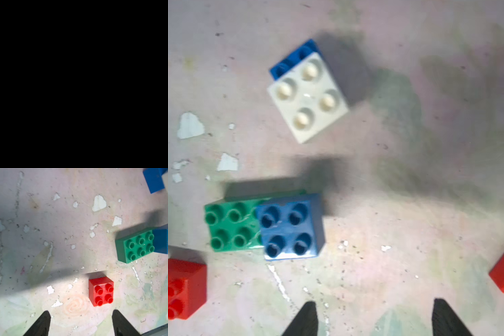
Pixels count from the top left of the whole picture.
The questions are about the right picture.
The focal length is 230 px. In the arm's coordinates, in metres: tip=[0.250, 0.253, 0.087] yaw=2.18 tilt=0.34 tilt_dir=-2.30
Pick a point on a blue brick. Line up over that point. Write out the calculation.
Blue brick: at (289, 227)
Going straight down, the gripper lands at: (378, 235)
Offset right in the image: about -0.051 m
Offset up in the image: about 0.018 m
Image right, in the arm's axes = (cos(yaw), sin(yaw)) = (cos(2.18), sin(2.18)) = (-0.572, 0.820)
Image up, in the arm's axes = (-sin(yaw), cos(yaw)) = (-0.820, -0.572)
Move = offset right * image right + offset up * image up = -0.051 * (-0.572, 0.820) + 0.018 * (-0.820, -0.572) = (0.014, -0.052) m
New position = tip + move = (0.250, 0.253) + (0.014, -0.052) = (0.264, 0.201) m
Distance to move = sqrt(0.014^2 + (-0.052)^2) = 0.054 m
Lined up to begin with (within 0.02 m)? 0.054 >= 0.02, so no
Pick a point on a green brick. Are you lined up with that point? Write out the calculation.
Green brick: at (229, 225)
Going straight down, the gripper lands at: (378, 235)
Offset right in the image: about -0.100 m
Offset up in the image: about 0.012 m
Image right, in the arm's axes = (cos(yaw), sin(yaw)) = (cos(2.18), sin(2.18)) = (-0.572, 0.820)
Image up, in the arm's axes = (-sin(yaw), cos(yaw)) = (-0.820, -0.572)
Move = offset right * image right + offset up * image up = -0.100 * (-0.572, 0.820) + 0.012 * (-0.820, -0.572) = (0.047, -0.089) m
New position = tip + move = (0.250, 0.253) + (0.047, -0.089) = (0.297, 0.164) m
Distance to move = sqrt(0.047^2 + (-0.089)^2) = 0.101 m
Lined up (within 0.02 m)? 0.101 >= 0.02, so no
